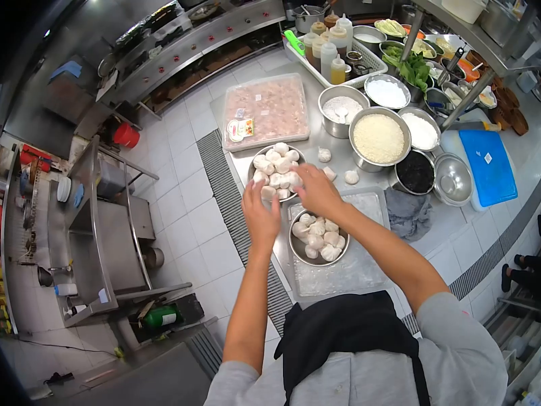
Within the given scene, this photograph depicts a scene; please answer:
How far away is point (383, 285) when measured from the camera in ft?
1.713

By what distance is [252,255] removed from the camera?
428mm

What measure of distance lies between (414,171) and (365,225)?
25.4 cm

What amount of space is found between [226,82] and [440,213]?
1875 mm

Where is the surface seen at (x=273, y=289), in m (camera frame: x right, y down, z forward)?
(0.009, 0.337, 0.761)

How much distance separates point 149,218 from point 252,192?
1511 mm

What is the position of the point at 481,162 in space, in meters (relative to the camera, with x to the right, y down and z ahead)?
(0.702, -0.157, 0.414)

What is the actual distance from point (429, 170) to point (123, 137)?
2.459 meters

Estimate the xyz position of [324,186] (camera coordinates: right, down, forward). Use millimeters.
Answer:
(113, -35, 429)

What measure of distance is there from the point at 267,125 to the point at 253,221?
354 millimetres

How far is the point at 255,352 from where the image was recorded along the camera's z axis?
1.090 ft

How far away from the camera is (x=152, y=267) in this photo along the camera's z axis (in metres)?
1.424

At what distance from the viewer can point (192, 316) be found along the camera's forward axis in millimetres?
1286

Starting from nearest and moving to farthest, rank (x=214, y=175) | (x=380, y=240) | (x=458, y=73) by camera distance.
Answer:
(x=380, y=240), (x=458, y=73), (x=214, y=175)

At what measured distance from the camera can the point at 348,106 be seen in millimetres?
574

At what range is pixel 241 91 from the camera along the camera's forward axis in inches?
27.07

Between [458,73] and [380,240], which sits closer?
[380,240]

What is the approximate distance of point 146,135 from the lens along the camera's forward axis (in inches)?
72.93

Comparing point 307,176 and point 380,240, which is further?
point 307,176

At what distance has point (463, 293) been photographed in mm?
635

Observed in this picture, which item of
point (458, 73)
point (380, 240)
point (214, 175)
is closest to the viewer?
point (380, 240)

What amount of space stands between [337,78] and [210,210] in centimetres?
123.0
